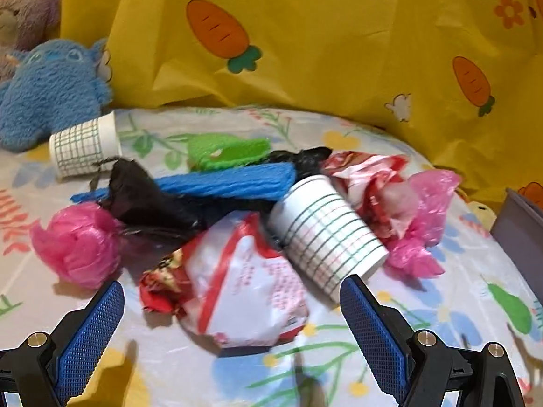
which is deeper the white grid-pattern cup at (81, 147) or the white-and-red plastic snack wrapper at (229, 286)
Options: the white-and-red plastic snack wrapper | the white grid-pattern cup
the white grid-pattern cup
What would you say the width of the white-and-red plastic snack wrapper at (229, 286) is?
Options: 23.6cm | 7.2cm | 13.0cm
7.2cm
